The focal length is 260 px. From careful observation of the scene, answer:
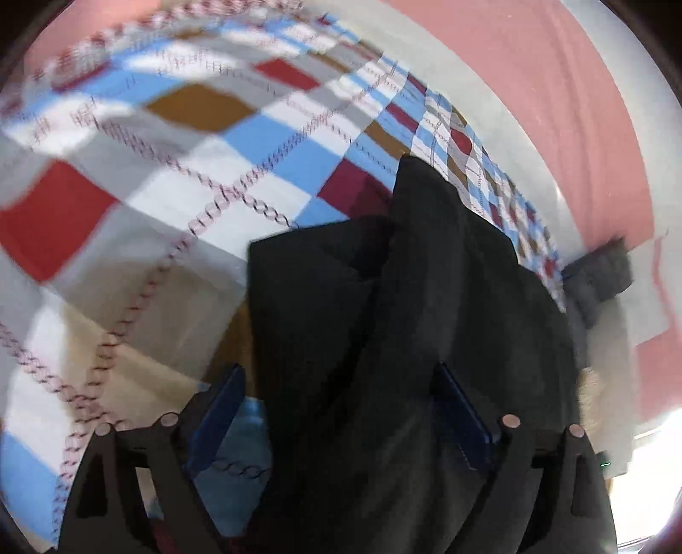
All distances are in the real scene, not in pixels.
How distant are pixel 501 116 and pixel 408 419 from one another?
0.848 m

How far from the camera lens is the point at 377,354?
102 millimetres

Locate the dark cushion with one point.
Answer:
(601, 277)

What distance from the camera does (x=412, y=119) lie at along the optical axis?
1.295ft

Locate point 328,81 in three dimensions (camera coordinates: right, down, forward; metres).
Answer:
(-0.012, -0.288, 0.273)

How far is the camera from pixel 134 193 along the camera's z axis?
10.4cm

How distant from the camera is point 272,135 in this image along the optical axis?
18.0 centimetres

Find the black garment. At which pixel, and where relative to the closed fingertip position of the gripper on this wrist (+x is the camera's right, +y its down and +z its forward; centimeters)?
(426, 341), offset (3.9, -1.4, -2.4)

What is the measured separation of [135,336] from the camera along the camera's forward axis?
88 mm

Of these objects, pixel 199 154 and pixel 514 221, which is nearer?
pixel 199 154

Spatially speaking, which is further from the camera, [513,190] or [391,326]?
[513,190]

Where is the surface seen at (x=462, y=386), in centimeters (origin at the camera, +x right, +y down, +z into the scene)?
(4.7, 3.6, 8.7)

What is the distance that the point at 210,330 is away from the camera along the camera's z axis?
11.2 cm

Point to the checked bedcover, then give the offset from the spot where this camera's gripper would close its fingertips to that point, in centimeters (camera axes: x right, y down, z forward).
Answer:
[128,192], offset (-11.3, -8.9, -2.9)

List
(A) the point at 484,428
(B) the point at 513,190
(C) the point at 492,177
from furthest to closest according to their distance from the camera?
(B) the point at 513,190, (C) the point at 492,177, (A) the point at 484,428

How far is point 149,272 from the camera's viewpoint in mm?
100

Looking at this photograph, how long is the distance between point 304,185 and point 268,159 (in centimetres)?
3.4

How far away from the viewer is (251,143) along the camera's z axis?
0.538 feet

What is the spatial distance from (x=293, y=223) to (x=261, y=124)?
99 mm
